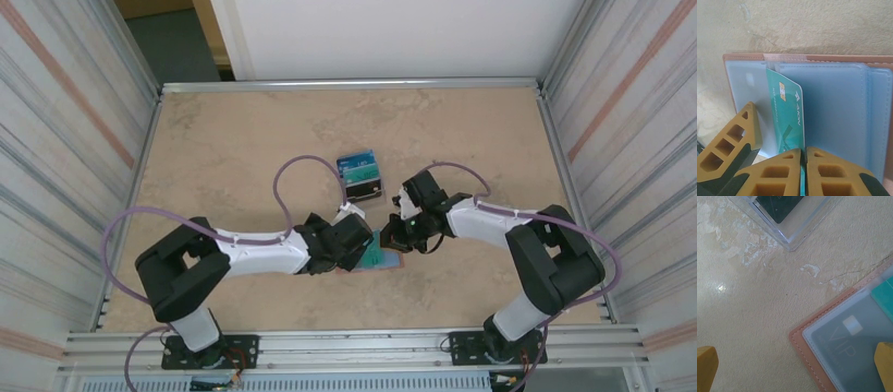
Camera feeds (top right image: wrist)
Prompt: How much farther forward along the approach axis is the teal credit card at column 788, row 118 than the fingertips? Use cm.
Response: 2 cm

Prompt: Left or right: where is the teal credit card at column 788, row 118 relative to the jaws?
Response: left

